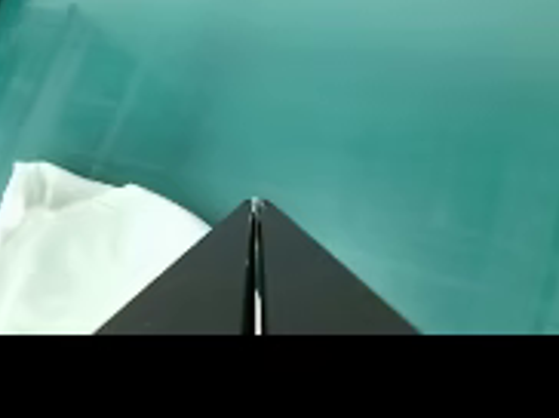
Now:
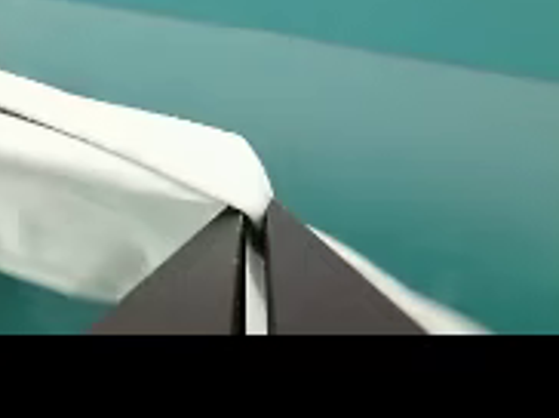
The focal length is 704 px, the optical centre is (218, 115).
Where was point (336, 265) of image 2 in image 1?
on the gripper
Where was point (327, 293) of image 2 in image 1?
on the gripper
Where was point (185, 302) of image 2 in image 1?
on the gripper
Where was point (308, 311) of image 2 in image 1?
on the gripper
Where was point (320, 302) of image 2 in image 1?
on the gripper
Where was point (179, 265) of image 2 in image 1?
on the gripper
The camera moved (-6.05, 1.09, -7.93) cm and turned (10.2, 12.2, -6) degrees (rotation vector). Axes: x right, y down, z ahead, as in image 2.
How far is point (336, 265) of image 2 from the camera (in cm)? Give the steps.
Same point in image 1: it moves with the camera, so can't triangulate
Depth by eye ~ 12.6 cm
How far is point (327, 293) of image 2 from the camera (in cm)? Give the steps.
Same point in image 1: it moves with the camera, so can't triangulate
Depth by eye ~ 11.5 cm
